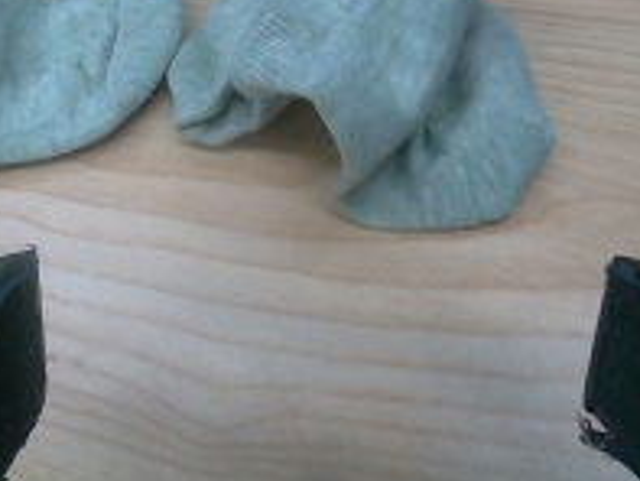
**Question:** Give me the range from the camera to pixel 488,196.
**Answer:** 0.163 m

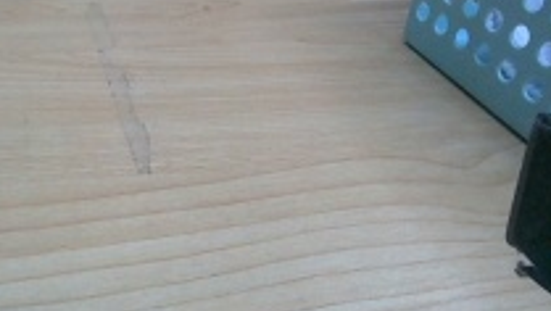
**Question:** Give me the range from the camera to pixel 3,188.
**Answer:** 0.183 m

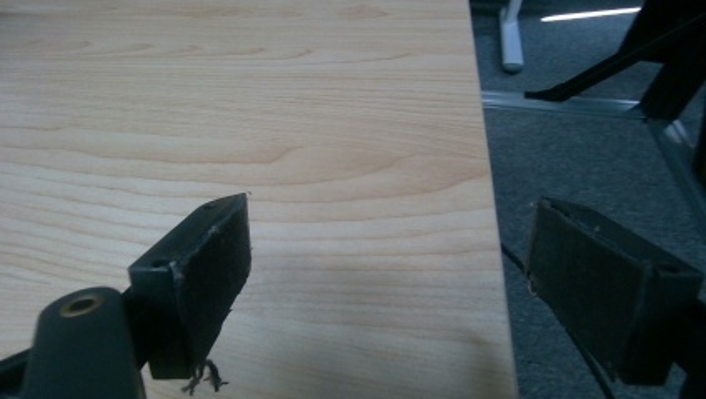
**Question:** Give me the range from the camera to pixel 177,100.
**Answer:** 0.212 m

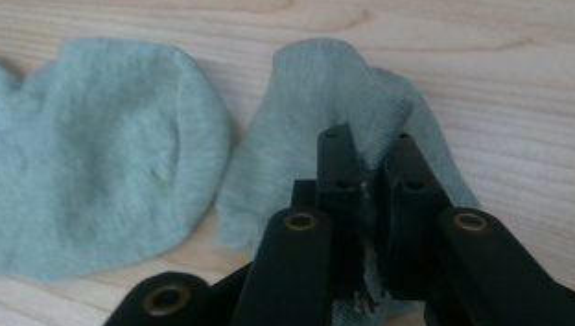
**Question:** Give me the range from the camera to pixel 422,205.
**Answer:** 0.076 m

